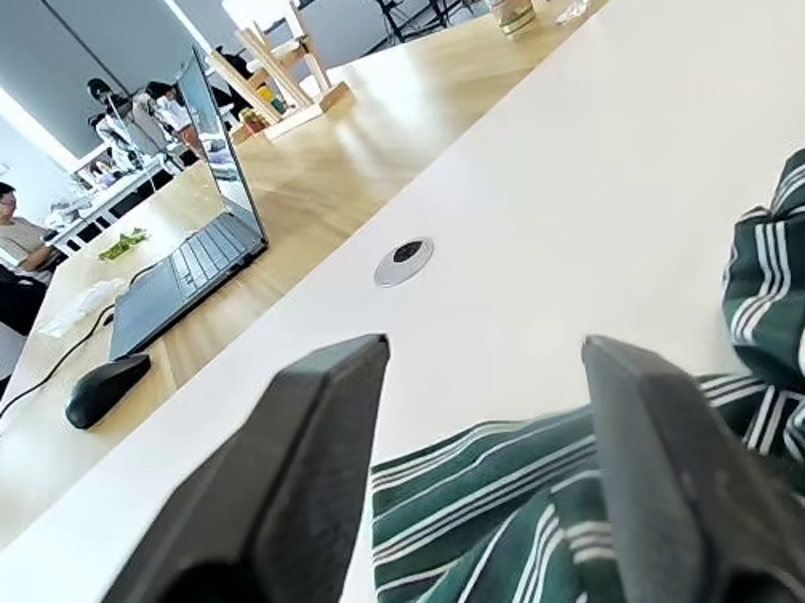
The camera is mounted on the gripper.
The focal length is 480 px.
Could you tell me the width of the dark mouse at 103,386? 1.7 inches
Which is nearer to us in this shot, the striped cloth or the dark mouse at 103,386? the striped cloth
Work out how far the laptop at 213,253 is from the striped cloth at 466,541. 24.3 inches
